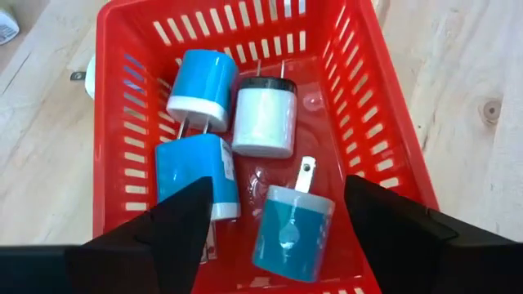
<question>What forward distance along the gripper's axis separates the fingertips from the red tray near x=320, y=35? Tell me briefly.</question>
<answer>6.0 centimetres forward.</answer>
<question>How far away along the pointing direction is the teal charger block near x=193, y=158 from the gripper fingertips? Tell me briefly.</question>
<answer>Approximately 1.4 centimetres.</answer>
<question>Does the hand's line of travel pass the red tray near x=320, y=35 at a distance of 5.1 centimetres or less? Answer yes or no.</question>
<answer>no</answer>
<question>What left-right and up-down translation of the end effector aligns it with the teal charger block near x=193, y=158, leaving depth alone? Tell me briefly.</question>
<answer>Jog 4.1 centimetres to the left and 0.8 centimetres up.</answer>
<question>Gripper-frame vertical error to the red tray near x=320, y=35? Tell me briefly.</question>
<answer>Move the gripper 6.0 centimetres up.</answer>
